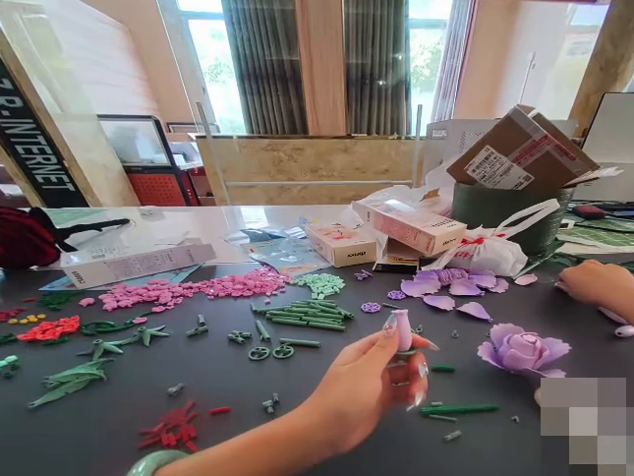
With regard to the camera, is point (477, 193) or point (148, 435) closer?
point (148, 435)

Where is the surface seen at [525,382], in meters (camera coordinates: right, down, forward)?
(0.207, 0.189, 0.251)

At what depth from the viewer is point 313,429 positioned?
0.567 ft

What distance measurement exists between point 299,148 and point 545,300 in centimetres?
246.4

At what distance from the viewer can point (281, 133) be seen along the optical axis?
2.708 m

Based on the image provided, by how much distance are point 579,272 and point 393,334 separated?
1.078 feet

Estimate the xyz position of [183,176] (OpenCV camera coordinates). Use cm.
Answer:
(-140.7, -84.0, 392.6)

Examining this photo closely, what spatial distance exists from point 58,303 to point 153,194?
3.591 m

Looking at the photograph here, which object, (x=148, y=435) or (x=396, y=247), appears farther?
(x=396, y=247)

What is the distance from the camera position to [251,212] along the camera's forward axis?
27.847ft

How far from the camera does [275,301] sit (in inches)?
18.77

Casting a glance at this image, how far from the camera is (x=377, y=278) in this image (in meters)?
0.528

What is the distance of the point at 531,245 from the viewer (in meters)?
0.597

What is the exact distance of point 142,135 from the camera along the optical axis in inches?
143.25

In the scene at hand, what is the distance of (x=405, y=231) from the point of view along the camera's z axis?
544 mm

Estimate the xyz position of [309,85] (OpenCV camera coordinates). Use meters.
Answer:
(-0.017, -1.377, 2.486)

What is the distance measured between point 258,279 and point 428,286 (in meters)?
0.288

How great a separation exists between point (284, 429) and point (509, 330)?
0.261 meters

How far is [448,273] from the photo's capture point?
0.483 metres

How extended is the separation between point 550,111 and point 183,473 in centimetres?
411.5
